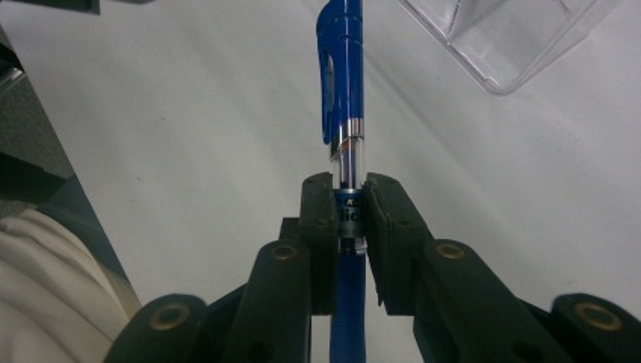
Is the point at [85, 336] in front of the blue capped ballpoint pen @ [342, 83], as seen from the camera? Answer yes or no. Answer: no
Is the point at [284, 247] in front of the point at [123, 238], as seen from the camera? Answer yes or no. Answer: yes
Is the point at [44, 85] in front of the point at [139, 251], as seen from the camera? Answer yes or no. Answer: no
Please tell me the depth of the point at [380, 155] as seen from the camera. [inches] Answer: It's about 7.1 inches away.
